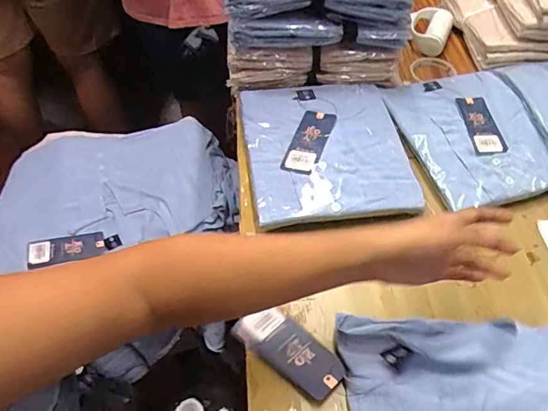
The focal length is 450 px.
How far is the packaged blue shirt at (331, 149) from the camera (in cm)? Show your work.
Opposite edges: (251, 184), (420, 184)
Physical size ≈ 22.8 cm
Size in pixels = 420 − 251 = 169 px
Depth = focal length × physical size ÷ size in pixels = 450 × 22.8 ÷ 169 = 60.7 cm
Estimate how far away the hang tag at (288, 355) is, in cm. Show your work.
Opposite edges: (246, 315), (335, 388)
Physical size ≈ 11.5 cm
Size in pixels = √((335 − 246)² + (388 − 315)²) = 115 px
Depth = focal length × physical size ÷ size in pixels = 450 × 11.5 ÷ 115 = 45.0 cm
